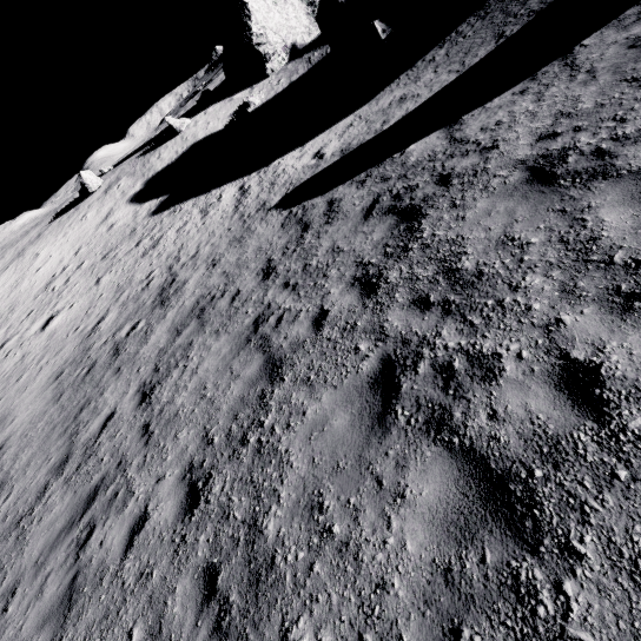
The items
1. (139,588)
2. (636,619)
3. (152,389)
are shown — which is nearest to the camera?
(636,619)

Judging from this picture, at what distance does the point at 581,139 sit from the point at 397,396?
5122 mm

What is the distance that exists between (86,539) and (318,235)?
7.72 m

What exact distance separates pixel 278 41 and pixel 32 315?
1128 inches

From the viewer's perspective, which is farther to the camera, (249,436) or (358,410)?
(249,436)

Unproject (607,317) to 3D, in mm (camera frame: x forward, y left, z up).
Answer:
(3460, -2629, 34)

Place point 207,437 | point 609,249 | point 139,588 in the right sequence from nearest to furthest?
point 609,249
point 139,588
point 207,437

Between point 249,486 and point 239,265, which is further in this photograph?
point 239,265

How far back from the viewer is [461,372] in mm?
4018

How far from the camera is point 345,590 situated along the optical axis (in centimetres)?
318

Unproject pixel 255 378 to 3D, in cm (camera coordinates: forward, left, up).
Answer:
(647, 112, -98)

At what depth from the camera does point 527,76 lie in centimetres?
934

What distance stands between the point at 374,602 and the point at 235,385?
432 cm

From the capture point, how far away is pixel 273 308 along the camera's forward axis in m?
8.14

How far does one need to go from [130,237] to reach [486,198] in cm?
2197

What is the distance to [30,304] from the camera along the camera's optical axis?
2189cm

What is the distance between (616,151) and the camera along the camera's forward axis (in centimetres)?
507

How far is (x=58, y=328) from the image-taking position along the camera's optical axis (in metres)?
17.3

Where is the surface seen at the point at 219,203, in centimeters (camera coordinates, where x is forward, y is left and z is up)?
(1960, 531, 620)

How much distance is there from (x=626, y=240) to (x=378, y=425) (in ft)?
10.7

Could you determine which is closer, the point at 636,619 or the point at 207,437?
the point at 636,619

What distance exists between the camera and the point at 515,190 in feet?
19.3

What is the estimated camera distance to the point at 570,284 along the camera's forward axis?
397 centimetres
